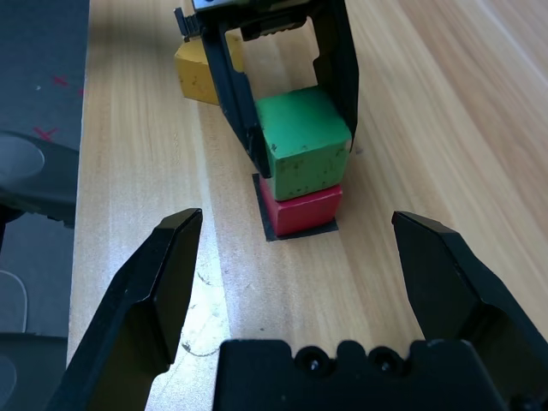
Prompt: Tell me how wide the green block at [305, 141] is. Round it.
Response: Around 4 cm, I'd say.

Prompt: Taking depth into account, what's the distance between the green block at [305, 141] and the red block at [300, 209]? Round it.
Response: That's roughly 5 cm.

